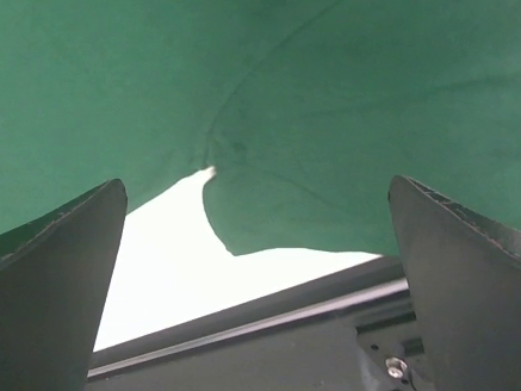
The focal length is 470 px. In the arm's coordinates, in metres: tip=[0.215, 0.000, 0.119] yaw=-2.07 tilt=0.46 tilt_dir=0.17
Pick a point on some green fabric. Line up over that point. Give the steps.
Green fabric: pixel (302, 17)
Going straight down, the gripper lands at: (319, 68)
Gap right in the picture ≈ -0.010 m
Gap up in the picture ≈ 0.026 m
Picture right, in the arm's axes = (cos(yaw), sin(yaw)) = (cos(-2.07), sin(-2.07)) = (-0.479, -0.878)
Picture up, in the arm's axes = (-sin(yaw), cos(yaw)) = (0.878, -0.479)
Move = gap right × picture right + gap up × picture up = -0.010 × (-0.479, -0.878) + 0.026 × (0.878, -0.479) = (0.028, -0.004) m
Target = tip + move = (0.215, 0.000) + (0.028, -0.004) = (0.243, -0.004) m
Distance to move = √(0.028² + (-0.004)²) = 0.028 m
Lined up already (within 0.02 m)? 0.028 ≥ 0.02, so no
